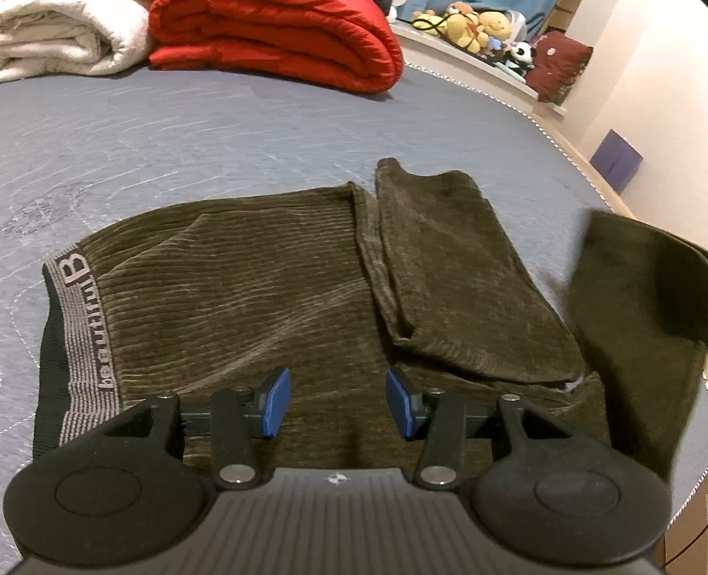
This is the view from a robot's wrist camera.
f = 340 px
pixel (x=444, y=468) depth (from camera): 2.5 inches
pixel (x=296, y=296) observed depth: 11.5 inches
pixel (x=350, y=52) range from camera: 24.2 inches
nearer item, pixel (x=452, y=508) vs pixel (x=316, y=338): Pixel (x=452, y=508)
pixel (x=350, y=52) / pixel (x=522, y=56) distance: 44.8 inches
